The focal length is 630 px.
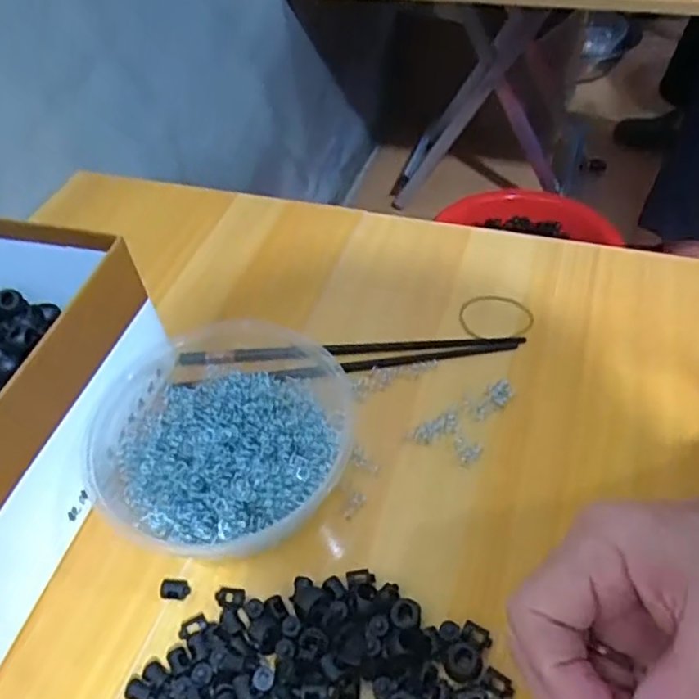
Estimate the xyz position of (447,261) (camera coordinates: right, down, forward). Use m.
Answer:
(0.075, -0.068, 0.483)

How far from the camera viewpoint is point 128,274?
0.376m

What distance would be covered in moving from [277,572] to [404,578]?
0.068m

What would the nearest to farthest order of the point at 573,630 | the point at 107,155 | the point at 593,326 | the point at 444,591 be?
the point at 573,630
the point at 444,591
the point at 593,326
the point at 107,155

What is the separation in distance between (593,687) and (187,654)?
189mm

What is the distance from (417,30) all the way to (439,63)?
0.106 m

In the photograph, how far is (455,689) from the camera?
0.289m

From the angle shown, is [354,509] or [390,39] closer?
[354,509]

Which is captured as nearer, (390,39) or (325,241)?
(325,241)

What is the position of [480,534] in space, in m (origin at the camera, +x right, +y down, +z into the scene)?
(0.072, 0.101, 0.345)

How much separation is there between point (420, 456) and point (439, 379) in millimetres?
61

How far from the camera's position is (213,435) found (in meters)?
0.362

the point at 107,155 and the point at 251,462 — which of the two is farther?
the point at 107,155

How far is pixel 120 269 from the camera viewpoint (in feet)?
1.220

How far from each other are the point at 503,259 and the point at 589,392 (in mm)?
130

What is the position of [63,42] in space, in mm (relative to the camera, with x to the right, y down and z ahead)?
(-273, -293, 599)

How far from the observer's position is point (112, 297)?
37.5 centimetres

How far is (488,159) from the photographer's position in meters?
1.446

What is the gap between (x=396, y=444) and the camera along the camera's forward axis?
1.253 ft

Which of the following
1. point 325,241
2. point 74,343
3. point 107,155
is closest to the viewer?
point 74,343

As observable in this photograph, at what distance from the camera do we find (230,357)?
43.5 cm

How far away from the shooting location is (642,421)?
384mm

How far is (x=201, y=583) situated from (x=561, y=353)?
27.0cm
